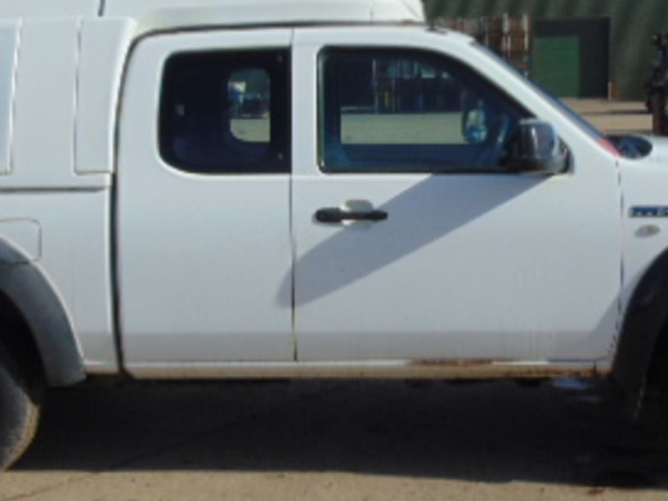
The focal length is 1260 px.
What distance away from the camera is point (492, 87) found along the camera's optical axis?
16.2 ft

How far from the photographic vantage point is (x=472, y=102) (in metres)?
4.96

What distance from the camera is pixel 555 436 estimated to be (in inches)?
232

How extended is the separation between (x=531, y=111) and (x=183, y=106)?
1.37m

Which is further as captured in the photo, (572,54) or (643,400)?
(572,54)

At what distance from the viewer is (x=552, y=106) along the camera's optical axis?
16.4 feet

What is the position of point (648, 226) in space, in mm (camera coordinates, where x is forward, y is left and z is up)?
(4856, -1208, 93)

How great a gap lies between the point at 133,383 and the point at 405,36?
181cm

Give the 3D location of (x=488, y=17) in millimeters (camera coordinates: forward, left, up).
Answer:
(42093, -5176, 7824)

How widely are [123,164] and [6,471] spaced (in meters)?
1.58

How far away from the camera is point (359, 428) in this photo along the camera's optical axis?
6.06m

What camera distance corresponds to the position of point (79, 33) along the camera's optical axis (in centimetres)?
495

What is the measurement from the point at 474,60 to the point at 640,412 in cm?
165

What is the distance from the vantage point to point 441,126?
16.4 ft

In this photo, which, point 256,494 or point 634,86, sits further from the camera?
point 634,86

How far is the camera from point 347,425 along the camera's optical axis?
6120 millimetres

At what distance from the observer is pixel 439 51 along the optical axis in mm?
4971

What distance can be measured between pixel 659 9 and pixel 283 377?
40461 millimetres

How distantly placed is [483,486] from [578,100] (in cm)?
4013

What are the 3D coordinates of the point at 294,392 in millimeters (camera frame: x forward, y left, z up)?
(6764, 212, -762)
